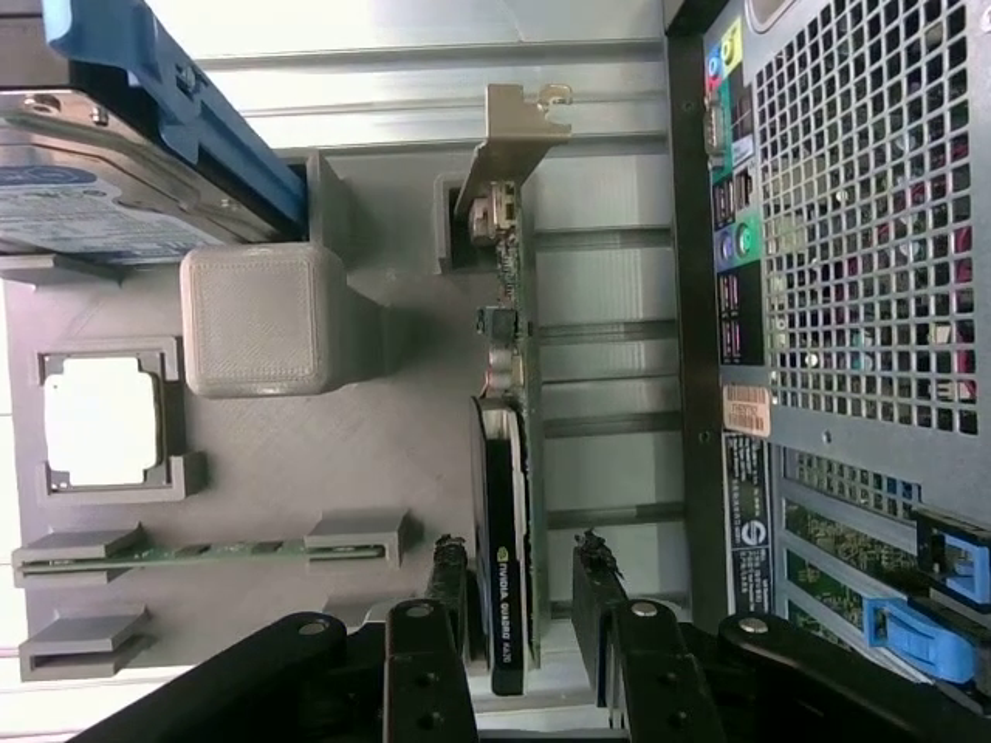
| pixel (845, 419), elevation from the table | 99 mm. |
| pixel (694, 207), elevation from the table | 20 mm. |
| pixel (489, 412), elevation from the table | 72 mm. |
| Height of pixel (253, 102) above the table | 0 mm. |
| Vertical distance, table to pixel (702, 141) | 21 mm. |
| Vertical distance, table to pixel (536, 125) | 124 mm. |
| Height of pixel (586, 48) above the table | 0 mm. |
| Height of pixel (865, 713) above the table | 183 mm. |
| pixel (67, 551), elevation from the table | 23 mm. |
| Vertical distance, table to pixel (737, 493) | 17 mm. |
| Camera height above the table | 258 mm. |
